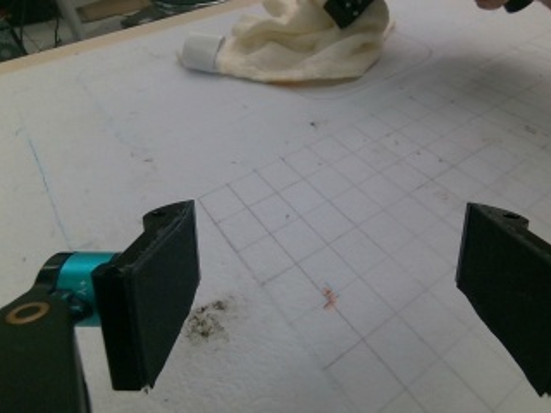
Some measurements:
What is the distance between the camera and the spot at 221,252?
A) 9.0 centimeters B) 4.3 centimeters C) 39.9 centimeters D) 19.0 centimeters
D)
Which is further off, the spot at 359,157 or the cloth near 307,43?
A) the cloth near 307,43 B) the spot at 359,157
A)
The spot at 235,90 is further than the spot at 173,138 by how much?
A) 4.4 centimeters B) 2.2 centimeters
A)
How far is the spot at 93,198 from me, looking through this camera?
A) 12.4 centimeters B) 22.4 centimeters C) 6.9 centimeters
B)
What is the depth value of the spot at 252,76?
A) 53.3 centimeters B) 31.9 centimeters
B)
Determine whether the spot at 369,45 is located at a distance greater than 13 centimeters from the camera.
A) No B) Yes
B)
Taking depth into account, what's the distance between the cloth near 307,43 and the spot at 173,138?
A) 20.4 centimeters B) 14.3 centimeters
B)
